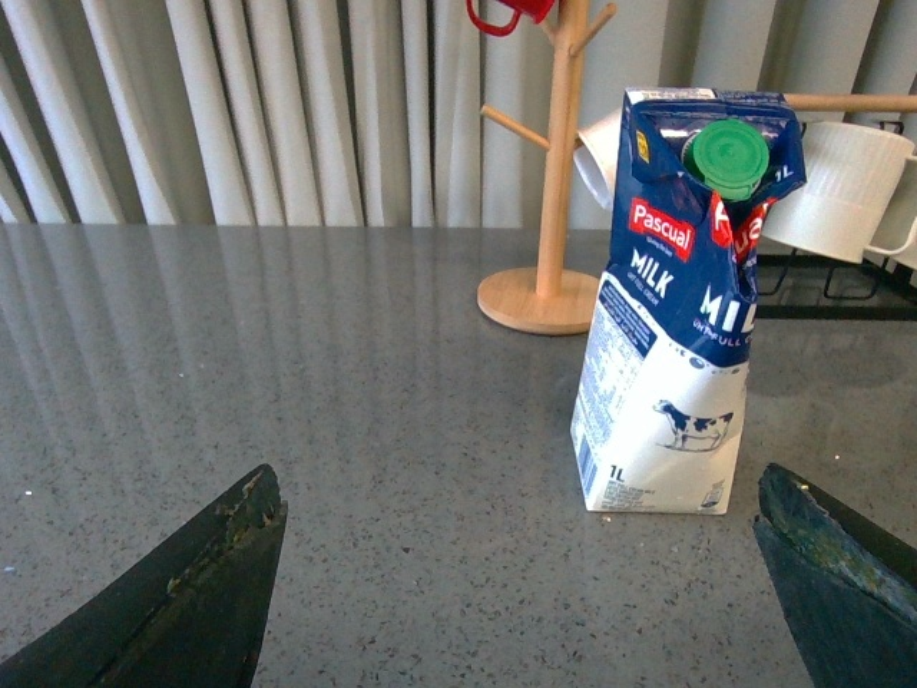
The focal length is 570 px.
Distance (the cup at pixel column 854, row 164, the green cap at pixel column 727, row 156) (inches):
12
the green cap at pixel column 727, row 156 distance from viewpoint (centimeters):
22
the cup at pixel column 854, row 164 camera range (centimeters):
43
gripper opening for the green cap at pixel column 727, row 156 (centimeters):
3
